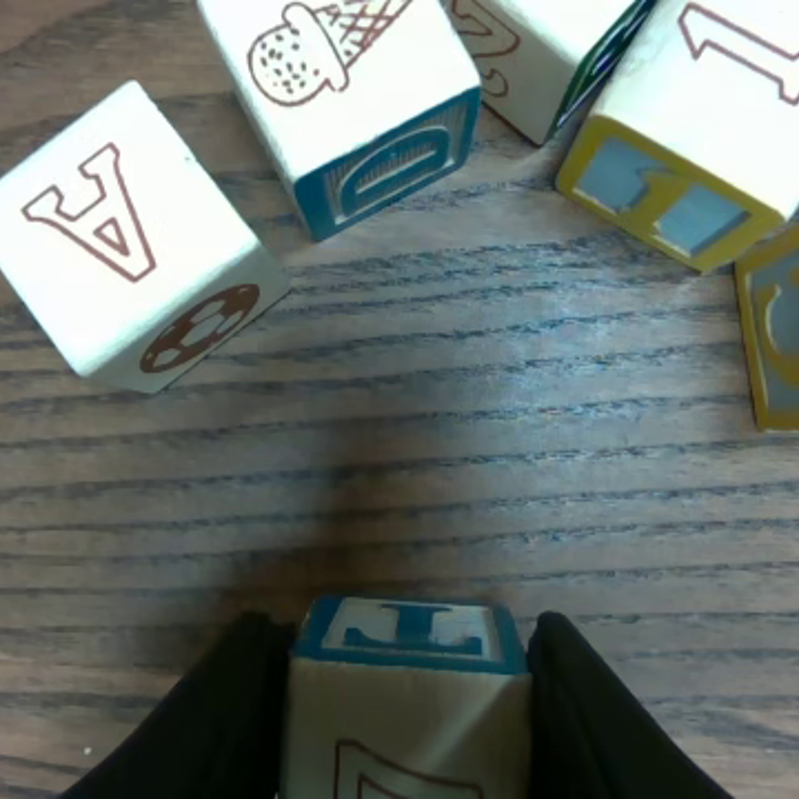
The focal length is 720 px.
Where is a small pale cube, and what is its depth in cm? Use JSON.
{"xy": [132, 258], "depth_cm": 9.7}
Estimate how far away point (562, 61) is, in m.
0.098
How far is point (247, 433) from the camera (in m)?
0.124
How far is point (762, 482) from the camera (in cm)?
12.0
